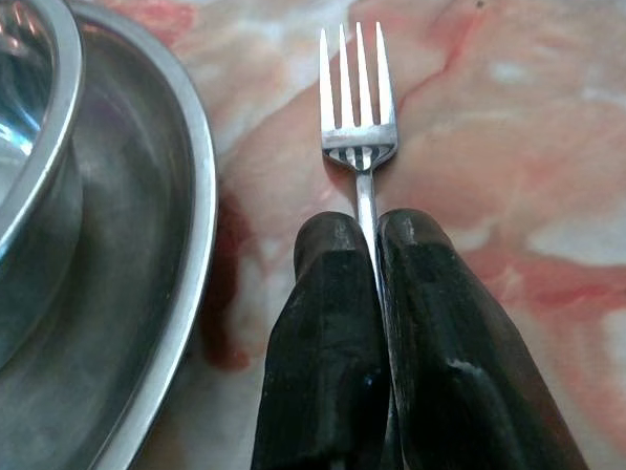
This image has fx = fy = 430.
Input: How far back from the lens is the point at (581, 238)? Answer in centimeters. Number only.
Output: 10.9
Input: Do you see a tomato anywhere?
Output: No
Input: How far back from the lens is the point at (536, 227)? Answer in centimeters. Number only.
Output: 11.2
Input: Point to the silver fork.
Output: (360, 137)
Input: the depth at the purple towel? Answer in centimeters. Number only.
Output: Not in the image
